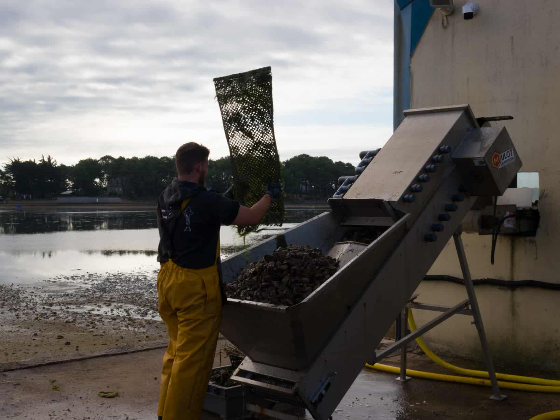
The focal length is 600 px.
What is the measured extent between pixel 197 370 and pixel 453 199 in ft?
7.84

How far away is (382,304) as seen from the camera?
4.07m

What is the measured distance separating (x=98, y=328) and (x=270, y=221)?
494 centimetres

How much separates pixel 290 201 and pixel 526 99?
65.3 m

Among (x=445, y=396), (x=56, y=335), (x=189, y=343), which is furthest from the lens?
(x=56, y=335)

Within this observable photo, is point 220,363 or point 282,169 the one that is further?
point 220,363

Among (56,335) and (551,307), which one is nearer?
(551,307)

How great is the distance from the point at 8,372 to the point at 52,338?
5.87 feet

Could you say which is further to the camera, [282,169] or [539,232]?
[539,232]

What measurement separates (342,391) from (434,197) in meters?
1.64

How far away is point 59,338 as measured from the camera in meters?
7.70

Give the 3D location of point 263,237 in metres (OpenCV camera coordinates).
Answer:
(-0.54, 0.93, 19.97)

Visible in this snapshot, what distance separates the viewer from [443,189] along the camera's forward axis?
4625 mm

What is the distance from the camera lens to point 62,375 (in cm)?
588

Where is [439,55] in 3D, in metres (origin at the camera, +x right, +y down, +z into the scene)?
(1.83, -1.76, 6.79)

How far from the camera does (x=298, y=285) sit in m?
3.71

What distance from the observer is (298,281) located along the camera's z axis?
375 cm

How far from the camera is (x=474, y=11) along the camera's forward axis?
6.31 m

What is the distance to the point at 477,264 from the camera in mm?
6410

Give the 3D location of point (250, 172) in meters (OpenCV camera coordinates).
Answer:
(-0.22, -0.27, 4.37)

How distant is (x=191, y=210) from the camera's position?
12.5 feet

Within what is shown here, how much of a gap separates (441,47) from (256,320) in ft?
14.7

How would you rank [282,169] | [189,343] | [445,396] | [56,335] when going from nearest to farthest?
[189,343] < [282,169] < [445,396] < [56,335]
